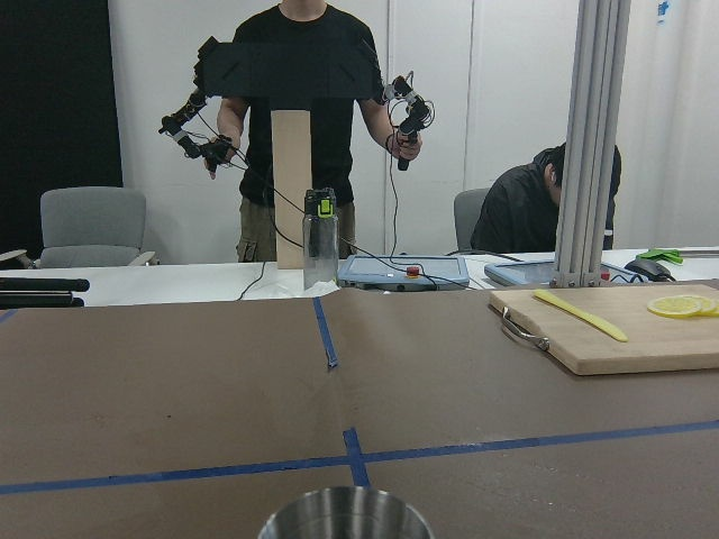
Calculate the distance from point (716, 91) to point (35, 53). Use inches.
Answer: The vector from point (716, 91) to point (35, 53) has a length of 120.3 inches.
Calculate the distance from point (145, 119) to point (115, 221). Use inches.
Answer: The vector from point (145, 119) to point (115, 221) has a length of 21.2 inches.
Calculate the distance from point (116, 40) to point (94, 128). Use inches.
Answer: The vector from point (116, 40) to point (94, 128) has a length of 15.9 inches.
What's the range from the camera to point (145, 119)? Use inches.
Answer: The camera is separated from point (145, 119) by 95.1 inches.
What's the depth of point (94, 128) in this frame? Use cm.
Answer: The estimated depth of point (94, 128) from the camera is 227.3 centimetres.
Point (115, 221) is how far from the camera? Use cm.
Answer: In this image, the depth of point (115, 221) is roughly 220.4 centimetres.
